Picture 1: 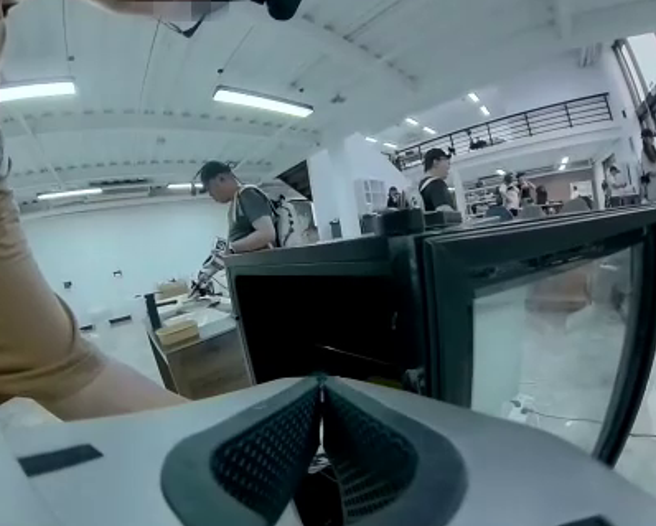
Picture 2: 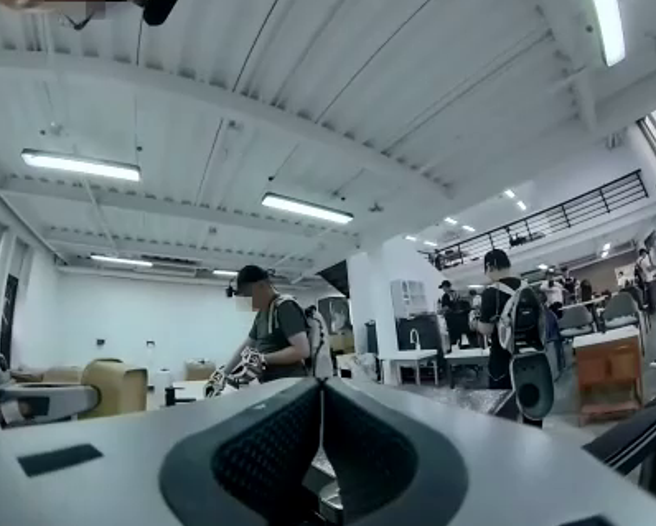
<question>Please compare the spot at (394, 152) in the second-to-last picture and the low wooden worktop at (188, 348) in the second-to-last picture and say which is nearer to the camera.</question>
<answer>the low wooden worktop at (188, 348) in the second-to-last picture</answer>
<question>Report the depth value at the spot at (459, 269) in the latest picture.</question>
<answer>4.82 meters</answer>
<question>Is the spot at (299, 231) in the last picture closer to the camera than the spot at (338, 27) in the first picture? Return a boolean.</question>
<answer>false</answer>
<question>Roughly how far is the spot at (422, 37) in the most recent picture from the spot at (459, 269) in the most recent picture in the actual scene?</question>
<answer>4.44 meters</answer>
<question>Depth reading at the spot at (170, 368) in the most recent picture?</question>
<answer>4.46 meters</answer>
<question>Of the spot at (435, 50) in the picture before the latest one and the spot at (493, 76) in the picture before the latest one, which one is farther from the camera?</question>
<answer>the spot at (493, 76) in the picture before the latest one</answer>
